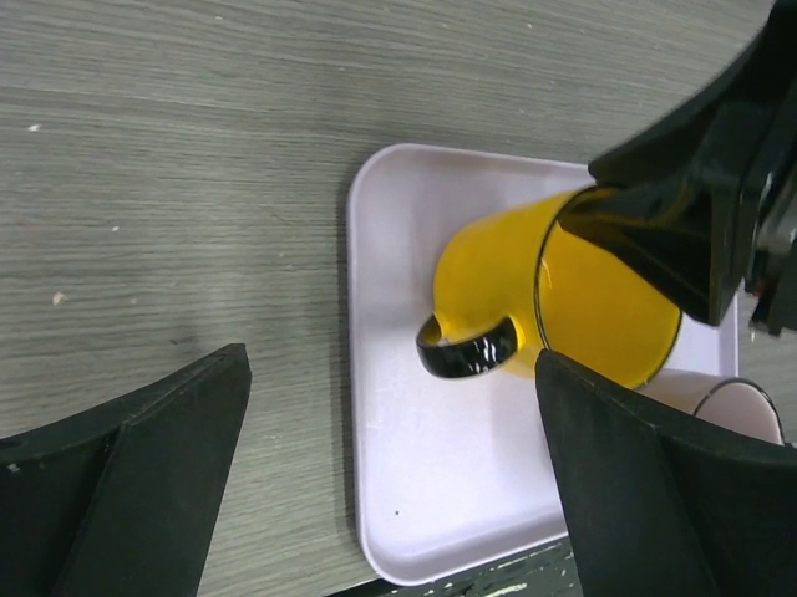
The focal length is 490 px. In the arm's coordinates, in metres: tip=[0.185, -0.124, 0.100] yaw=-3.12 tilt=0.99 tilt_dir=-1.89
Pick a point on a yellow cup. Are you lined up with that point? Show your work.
Yellow cup: pixel (524, 286)
Going straight down, the gripper lands at: (306, 339)
Gap right in the image ≈ 0.063 m
Gap up in the image ≈ 0.024 m
Image right, in the arm's axes = (cos(yaw), sin(yaw)) = (cos(-3.12), sin(-3.12)) = (-1.000, -0.022)
Image up, in the arm's axes = (-sin(yaw), cos(yaw)) = (0.022, -1.000)
Move = gap right × image right + gap up × image up = 0.063 × (-1.000, -0.022) + 0.024 × (0.022, -1.000) = (-0.062, -0.025) m
Target = tip + move = (0.185, -0.124) + (-0.062, -0.025) = (0.123, -0.149) m
Distance to move = √((-0.062)² + (-0.025)²) = 0.067 m
Lined up (within 0.02 m)? 0.067 ≥ 0.02, so no
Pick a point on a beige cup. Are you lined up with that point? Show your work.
Beige cup: pixel (731, 403)
Going straight down, the gripper lands at: (306, 339)
Gap right in the image ≈ 0.189 m
Gap up in the image ≈ -0.030 m
Image right, in the arm's axes = (cos(yaw), sin(yaw)) = (cos(-3.12), sin(-3.12)) = (-1.000, -0.022)
Image up, in the arm's axes = (-sin(yaw), cos(yaw)) = (0.022, -1.000)
Move = gap right × image right + gap up × image up = 0.189 × (-1.000, -0.022) + (-0.030) × (0.022, -1.000) = (-0.190, 0.026) m
Target = tip + move = (0.185, -0.124) + (-0.190, 0.026) = (-0.005, -0.098) m
Distance to move = √((-0.190)² + 0.026²) = 0.192 m
Lined up (within 0.02 m)? 0.192 ≥ 0.02, so no
